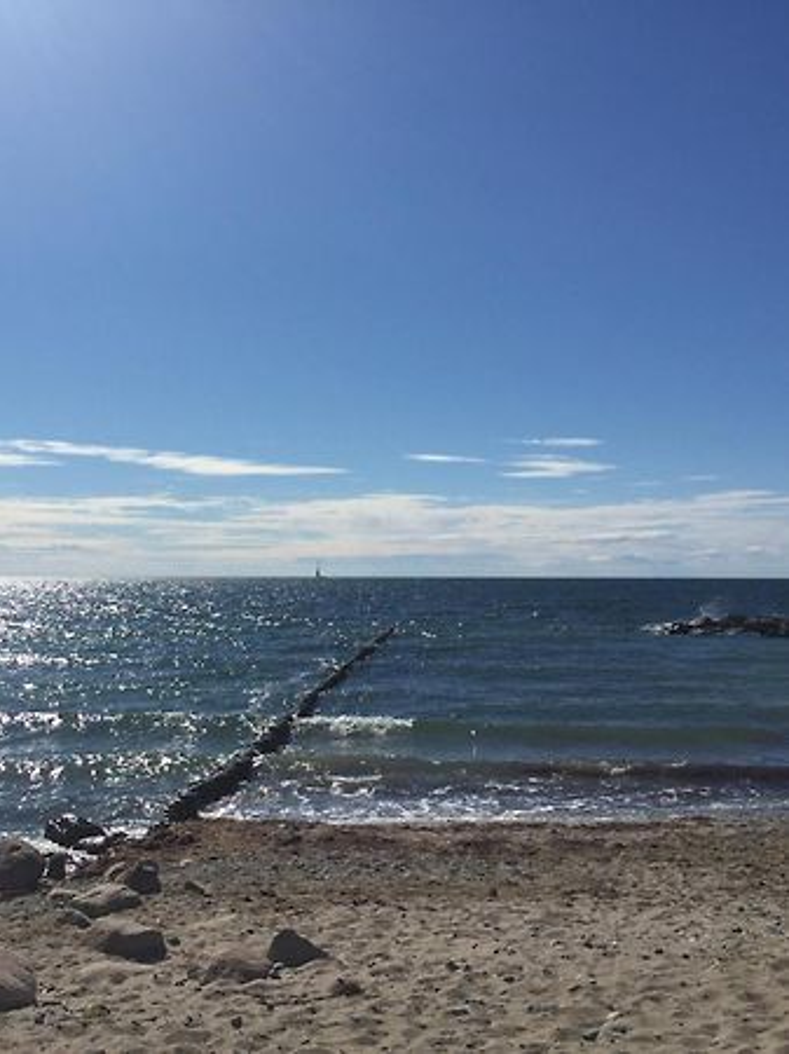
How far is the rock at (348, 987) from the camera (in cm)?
1028.1
